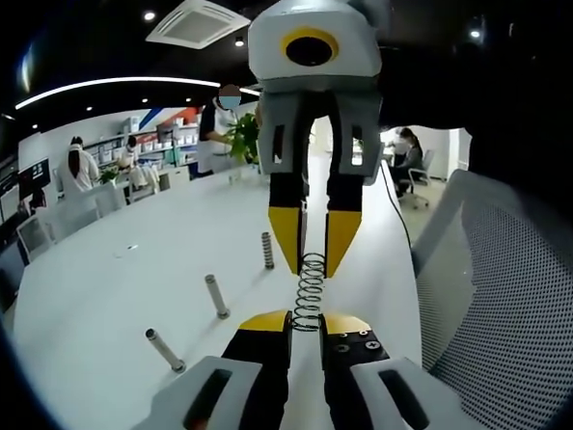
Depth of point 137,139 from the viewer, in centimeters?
272.2 cm

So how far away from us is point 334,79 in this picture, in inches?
4.1 in

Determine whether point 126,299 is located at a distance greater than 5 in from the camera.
yes

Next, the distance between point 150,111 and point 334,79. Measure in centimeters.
453.1 cm

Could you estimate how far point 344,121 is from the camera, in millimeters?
120 mm

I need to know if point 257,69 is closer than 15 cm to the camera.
yes

